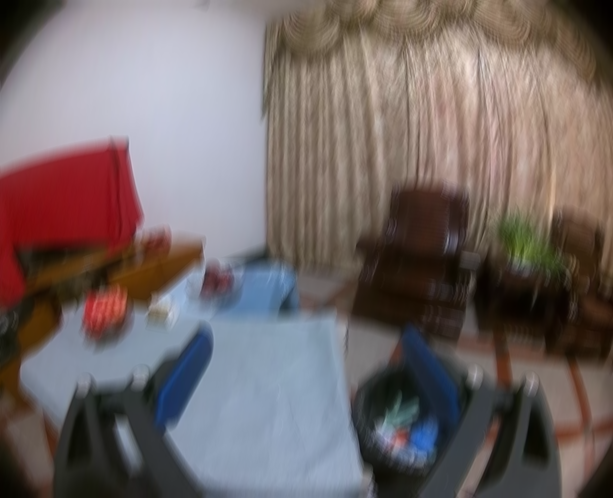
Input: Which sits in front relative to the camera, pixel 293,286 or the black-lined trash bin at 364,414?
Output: That would be the black-lined trash bin at 364,414.
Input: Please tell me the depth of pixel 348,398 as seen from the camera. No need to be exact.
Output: The camera is 0.5m from pixel 348,398.
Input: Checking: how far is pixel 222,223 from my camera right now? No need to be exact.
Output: Roughly 2.4m from the viewpoint.
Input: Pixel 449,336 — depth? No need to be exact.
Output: Roughly 1.3m.
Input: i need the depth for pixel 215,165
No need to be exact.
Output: The depth is 2.1m.
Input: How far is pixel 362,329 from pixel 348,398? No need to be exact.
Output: It's about 1.1m.
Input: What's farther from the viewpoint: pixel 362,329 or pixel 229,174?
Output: Farther: pixel 229,174
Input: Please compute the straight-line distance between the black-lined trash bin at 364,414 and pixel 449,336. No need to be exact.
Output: Roughly 1.2m in a straight line.
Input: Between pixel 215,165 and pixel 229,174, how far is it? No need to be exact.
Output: Somewhere around 0.2m.
